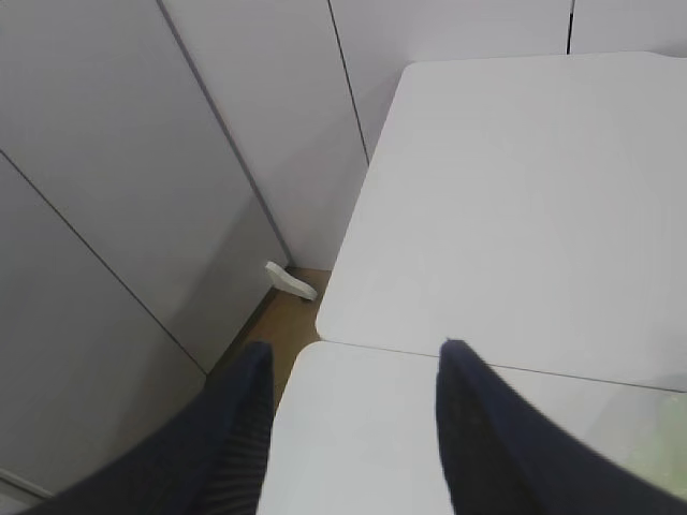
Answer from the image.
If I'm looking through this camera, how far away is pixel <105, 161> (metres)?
About 1.031 metres.
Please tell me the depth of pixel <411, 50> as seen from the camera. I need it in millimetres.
About 972 millimetres.
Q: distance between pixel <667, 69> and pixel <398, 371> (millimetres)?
About 627 millimetres.
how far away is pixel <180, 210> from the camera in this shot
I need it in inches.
About 48.2 inches.
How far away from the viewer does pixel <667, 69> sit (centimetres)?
About 80.2 centimetres.
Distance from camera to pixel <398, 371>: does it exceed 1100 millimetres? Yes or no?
No.
